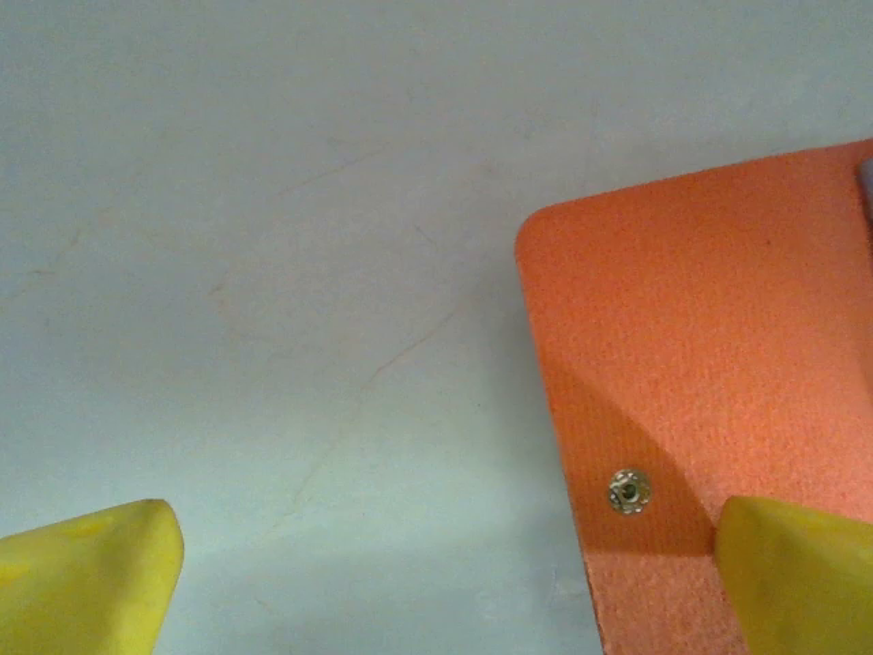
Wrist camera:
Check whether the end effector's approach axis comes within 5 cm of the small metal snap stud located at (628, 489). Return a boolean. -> true
